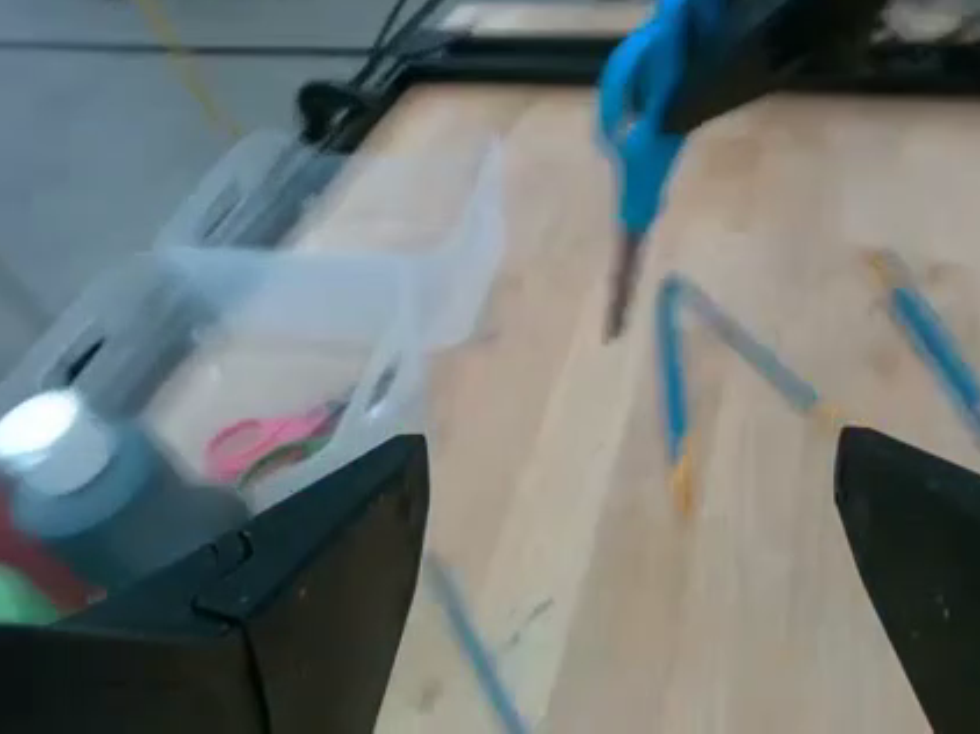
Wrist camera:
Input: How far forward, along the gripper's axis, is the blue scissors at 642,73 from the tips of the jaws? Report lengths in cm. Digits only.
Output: 12.5
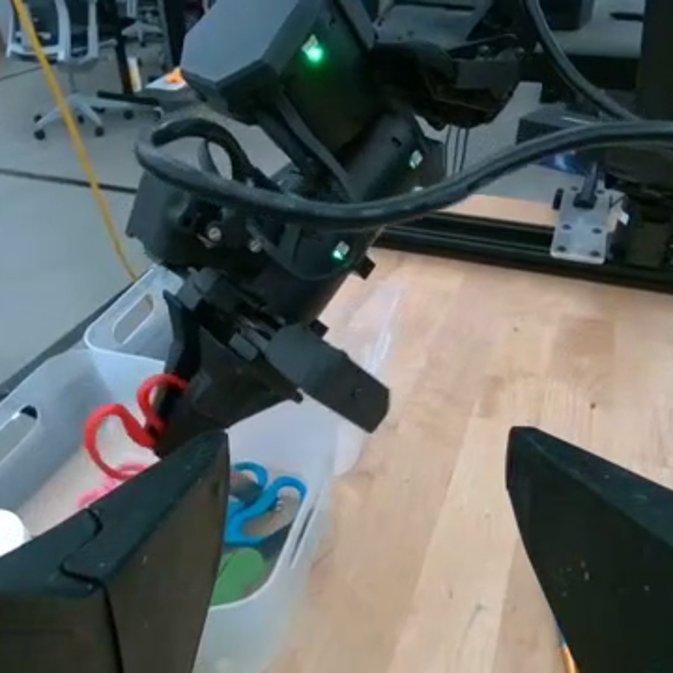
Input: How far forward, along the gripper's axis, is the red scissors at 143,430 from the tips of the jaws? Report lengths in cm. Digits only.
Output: 19.1
